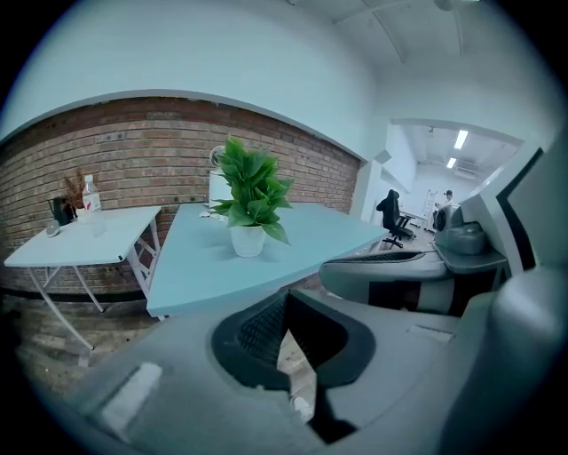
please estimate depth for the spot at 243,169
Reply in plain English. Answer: From the lens, the spot at 243,169 is about 10.8 inches away.
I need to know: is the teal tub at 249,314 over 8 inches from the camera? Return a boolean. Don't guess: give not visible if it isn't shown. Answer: not visible
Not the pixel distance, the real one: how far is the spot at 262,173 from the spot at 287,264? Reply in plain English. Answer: The Euclidean distance from the spot at 262,173 to the spot at 287,264 measures 8.9 inches.
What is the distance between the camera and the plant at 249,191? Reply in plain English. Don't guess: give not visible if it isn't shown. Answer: Along the camera's viewing axis, the plant at 249,191 is 11.2 inches out.
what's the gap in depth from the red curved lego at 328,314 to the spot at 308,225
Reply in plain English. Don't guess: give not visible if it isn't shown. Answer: not visible
